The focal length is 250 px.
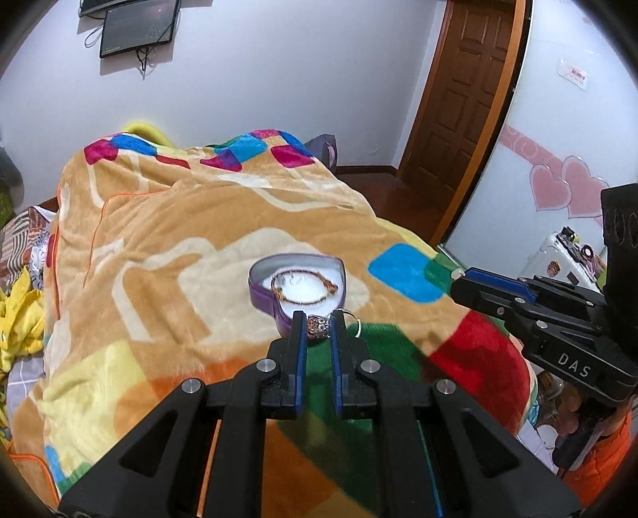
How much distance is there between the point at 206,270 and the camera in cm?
26.0

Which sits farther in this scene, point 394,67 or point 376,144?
point 376,144

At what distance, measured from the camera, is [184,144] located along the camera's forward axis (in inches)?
45.37

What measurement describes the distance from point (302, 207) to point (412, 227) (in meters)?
1.399

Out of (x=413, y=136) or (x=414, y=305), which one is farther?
(x=413, y=136)

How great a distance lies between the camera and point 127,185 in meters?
0.388

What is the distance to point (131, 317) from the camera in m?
0.184

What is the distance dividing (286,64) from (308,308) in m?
1.492

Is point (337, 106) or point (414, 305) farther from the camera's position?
point (337, 106)

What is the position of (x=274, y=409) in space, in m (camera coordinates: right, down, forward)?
(-0.014, 0.048, 0.065)

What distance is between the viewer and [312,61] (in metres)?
1.163

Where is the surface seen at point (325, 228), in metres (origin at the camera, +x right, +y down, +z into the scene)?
(0.008, -0.042, 0.354)

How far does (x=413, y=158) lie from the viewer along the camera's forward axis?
195.1 centimetres

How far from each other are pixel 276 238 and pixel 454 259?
1.212 meters

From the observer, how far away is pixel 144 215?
0.324 meters

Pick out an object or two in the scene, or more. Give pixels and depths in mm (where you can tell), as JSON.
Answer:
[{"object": "patterned silver ring", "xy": [317, 327]}, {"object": "purple heart-shaped box", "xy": [275, 305], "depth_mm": 219}, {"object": "colourful patchwork blanket", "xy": [199, 239], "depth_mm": 280}, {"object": "beaded bracelet", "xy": [304, 285]}, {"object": "wooden door", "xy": [466, 92], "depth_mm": 1277}]

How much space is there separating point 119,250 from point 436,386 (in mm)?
407

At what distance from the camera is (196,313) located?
0.714ft
